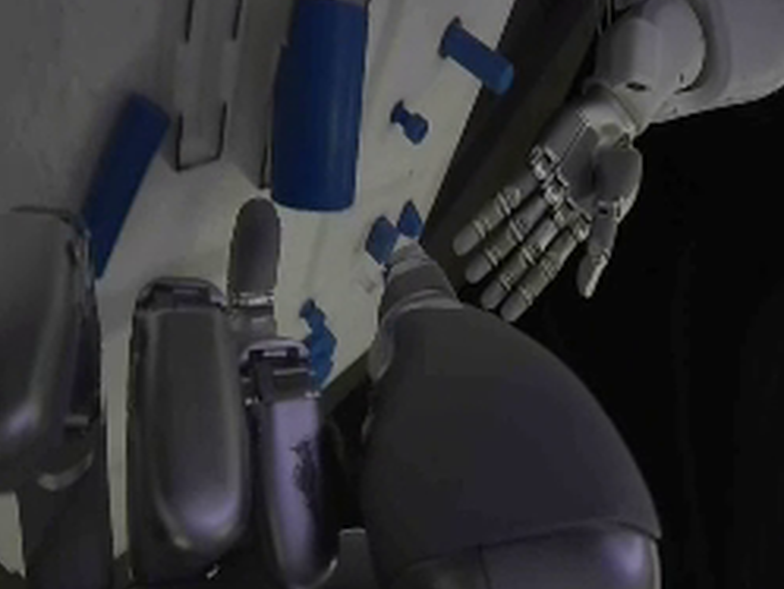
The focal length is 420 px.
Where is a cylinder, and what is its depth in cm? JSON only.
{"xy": [325, 86], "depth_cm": 13.5}
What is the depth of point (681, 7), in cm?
29.3
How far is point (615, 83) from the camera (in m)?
0.32
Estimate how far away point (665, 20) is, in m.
0.29
